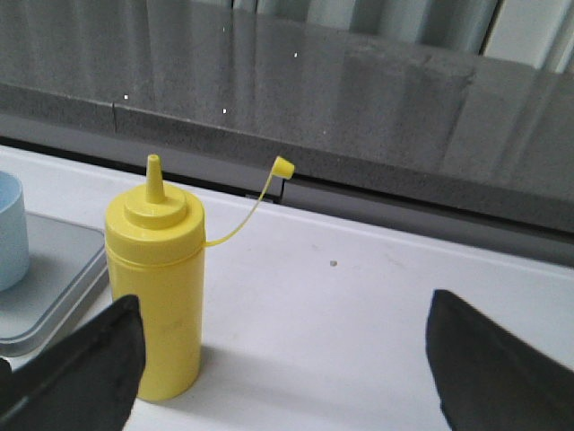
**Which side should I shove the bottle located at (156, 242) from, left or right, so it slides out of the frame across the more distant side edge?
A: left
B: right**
A

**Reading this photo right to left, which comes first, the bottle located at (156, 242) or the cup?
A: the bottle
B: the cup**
A

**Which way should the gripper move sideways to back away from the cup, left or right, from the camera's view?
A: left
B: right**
B

